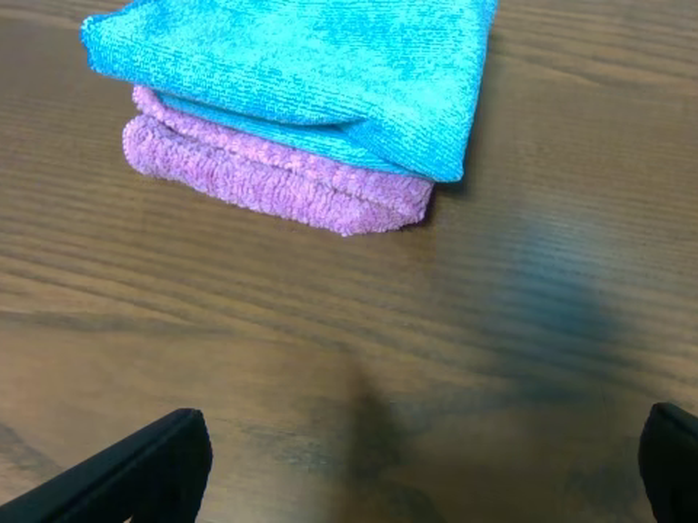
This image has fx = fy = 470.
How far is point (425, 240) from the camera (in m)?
0.221
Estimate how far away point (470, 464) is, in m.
0.172
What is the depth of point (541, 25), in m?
0.299
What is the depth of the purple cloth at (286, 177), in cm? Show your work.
Actual size ≈ 14.5 cm
Edge pixels: (127, 125), (417, 220)
Size in the image = √((417 − 127)² + (220 − 125)²) = 305 px
Depth = focal length × actual size ÷ size in the image = 470 × 14.5 ÷ 305 = 22.3 cm
